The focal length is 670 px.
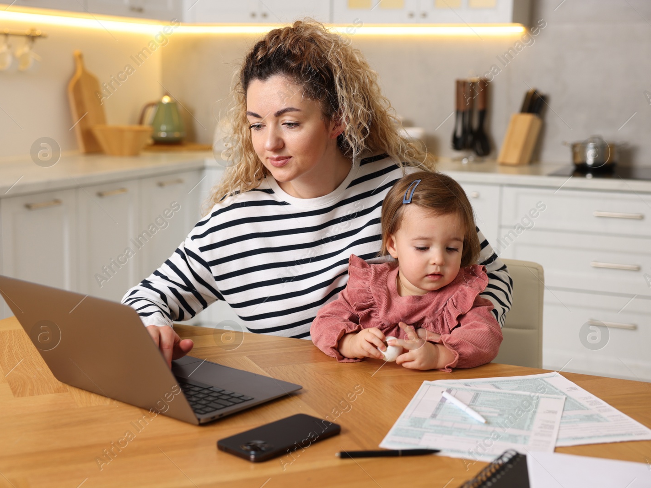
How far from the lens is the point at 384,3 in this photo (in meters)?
3.15

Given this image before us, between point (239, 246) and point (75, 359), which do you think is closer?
point (75, 359)

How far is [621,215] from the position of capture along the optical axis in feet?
8.64

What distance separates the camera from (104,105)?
3.48 m

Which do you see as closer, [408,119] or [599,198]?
[599,198]

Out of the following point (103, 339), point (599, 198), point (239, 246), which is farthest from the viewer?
point (599, 198)

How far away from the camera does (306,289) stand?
1.40 m

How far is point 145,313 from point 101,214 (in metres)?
1.57

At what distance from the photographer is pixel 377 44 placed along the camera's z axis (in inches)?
137

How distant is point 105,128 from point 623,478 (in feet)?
9.55

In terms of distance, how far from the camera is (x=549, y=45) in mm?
3182

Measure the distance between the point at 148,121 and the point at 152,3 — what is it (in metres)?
0.71

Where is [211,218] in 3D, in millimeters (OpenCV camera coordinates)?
(-249, -56, 1466)

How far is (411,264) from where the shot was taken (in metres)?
1.19

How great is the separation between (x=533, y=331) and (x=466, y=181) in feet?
4.89

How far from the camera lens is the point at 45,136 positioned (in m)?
3.14

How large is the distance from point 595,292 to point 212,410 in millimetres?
2244

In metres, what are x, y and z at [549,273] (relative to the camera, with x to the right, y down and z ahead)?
(0.93, 0.12, 2.81)

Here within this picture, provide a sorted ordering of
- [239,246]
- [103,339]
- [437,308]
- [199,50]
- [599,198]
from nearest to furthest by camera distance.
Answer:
[103,339] < [437,308] < [239,246] < [599,198] < [199,50]

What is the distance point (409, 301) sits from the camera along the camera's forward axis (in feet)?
3.97

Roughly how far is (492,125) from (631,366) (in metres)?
1.30

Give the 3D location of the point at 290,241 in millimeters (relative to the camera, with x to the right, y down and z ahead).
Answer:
(-75, -6, 1429)

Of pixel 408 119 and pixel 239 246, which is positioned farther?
pixel 408 119
